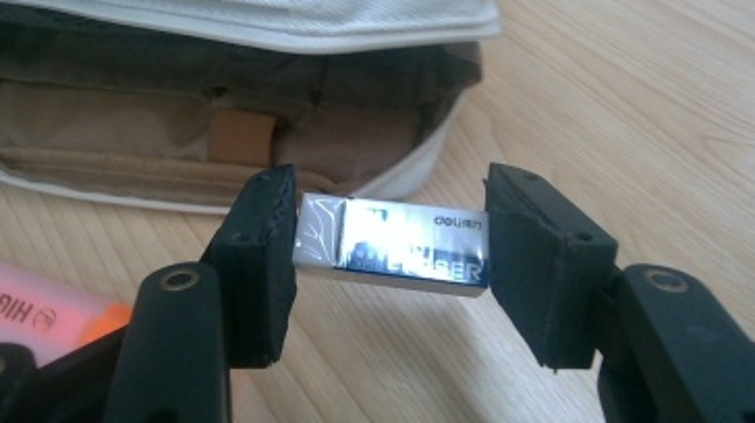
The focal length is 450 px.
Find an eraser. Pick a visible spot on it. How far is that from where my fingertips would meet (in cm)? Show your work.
Where the fingertips would meet: pixel (387, 199), depth ~ 11.2 cm
Eraser: pixel (403, 245), depth ~ 8.4 cm
Forward = object depth - fingertip depth = 8.4 - 11.2 = -2.8 cm
Right of the fingertips ~ 0.1 cm
Down from the fingertips ~ 0.7 cm
Straight-line distance = sqrt(forward**2 + right**2 + down**2) = sqrt((-2.8)**2 + 0.1**2 + 0.7**2) = 2.9 cm
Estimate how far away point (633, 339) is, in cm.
5.9
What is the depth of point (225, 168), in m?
0.165
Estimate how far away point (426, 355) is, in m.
0.136
